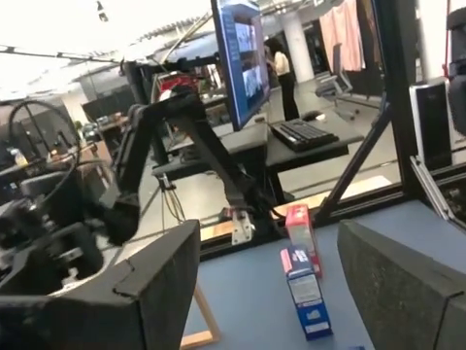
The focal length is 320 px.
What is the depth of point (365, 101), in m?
4.746
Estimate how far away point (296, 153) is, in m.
1.134
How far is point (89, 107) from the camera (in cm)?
498.5
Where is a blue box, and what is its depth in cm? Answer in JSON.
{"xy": [302, 281], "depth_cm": 42.9}
